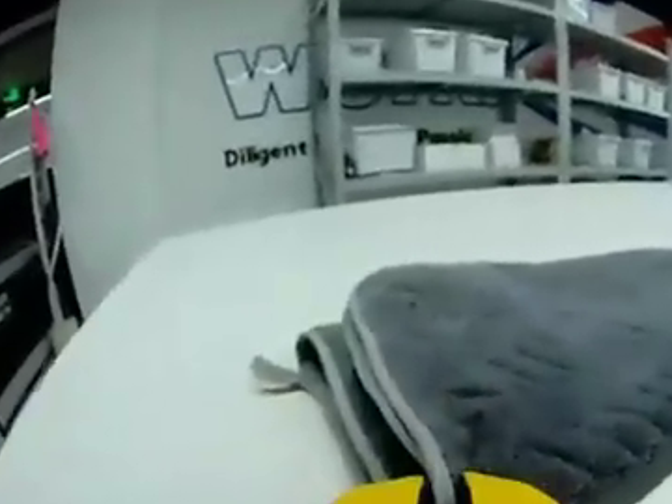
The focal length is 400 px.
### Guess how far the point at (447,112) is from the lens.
Around 266cm.

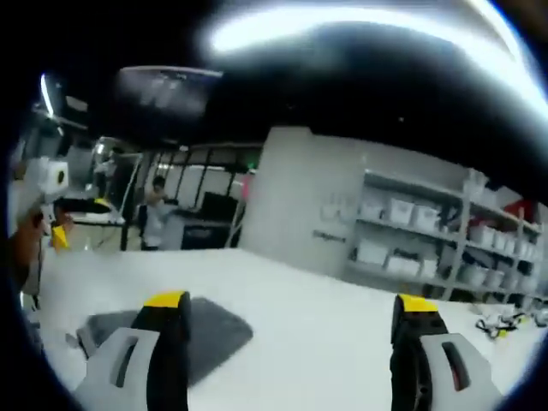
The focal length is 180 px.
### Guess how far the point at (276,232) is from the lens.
Around 283cm.

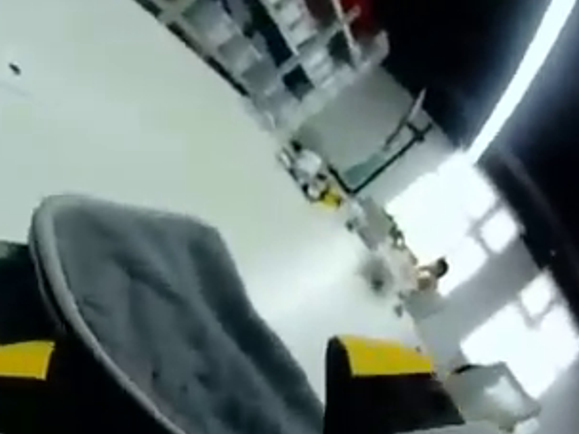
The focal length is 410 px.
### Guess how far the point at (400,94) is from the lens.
Around 570cm.

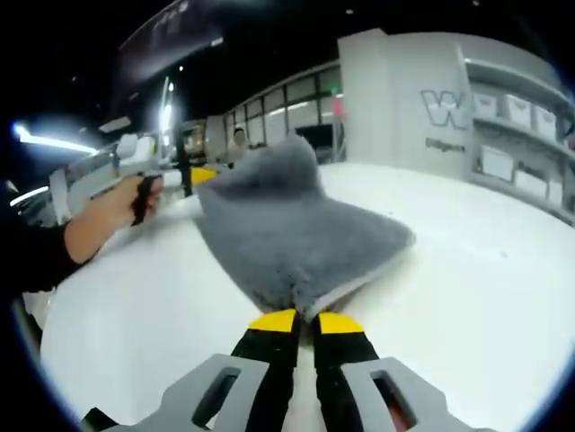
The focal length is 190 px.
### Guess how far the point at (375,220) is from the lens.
Around 20cm.

